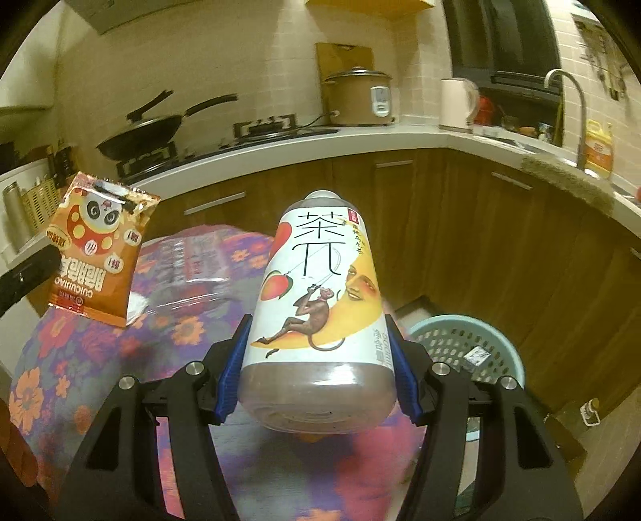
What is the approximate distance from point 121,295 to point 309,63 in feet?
3.96

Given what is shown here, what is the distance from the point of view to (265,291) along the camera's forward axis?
4.30 inches

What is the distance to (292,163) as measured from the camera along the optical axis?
53.4 centimetres

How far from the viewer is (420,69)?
91.5cm

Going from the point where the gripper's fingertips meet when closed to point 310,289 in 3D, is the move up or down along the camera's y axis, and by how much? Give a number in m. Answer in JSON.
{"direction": "up", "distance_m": 0.024}

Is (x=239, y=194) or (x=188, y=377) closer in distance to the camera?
(x=188, y=377)

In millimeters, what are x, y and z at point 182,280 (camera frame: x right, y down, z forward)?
(-184, 27, 296)

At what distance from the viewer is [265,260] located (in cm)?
32.3

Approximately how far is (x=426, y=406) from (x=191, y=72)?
46.36 inches

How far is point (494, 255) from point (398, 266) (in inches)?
14.47

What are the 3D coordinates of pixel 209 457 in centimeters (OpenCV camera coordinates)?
(-2.7, 4.8, 4.1)

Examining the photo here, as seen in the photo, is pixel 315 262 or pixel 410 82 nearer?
pixel 315 262

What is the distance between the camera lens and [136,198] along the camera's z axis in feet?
0.49

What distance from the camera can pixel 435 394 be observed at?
0.06 m

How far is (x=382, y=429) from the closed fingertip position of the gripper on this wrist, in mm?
95

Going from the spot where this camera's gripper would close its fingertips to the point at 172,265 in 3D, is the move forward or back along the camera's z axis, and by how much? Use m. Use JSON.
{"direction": "forward", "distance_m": 0.200}

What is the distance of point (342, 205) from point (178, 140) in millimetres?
1011

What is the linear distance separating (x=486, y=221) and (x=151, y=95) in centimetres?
135.3

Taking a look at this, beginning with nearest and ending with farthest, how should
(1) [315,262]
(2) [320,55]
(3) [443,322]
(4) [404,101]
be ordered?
(1) [315,262] → (3) [443,322] → (2) [320,55] → (4) [404,101]

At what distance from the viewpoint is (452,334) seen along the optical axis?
46.2 centimetres

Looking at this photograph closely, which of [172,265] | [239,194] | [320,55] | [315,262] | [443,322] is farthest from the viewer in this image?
[320,55]

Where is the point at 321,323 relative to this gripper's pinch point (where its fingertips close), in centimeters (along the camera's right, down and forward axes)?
(0.0, -1.4, -4.1)

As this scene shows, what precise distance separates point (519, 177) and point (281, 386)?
772mm

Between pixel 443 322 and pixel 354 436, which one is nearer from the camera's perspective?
pixel 354 436

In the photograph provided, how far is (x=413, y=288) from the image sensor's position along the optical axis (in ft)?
3.39

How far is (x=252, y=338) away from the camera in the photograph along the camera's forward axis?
0.294ft

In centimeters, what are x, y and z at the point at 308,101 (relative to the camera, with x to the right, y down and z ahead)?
(-5.4, -74.5, 98.3)
